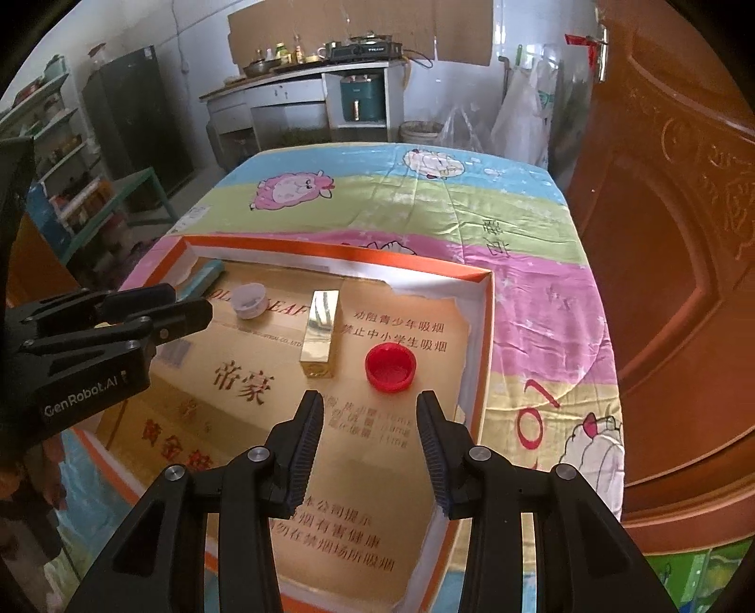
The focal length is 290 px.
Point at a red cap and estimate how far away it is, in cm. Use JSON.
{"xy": [389, 362], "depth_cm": 18.1}
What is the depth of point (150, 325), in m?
0.103
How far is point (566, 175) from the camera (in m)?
0.969
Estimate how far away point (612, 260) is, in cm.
48.4
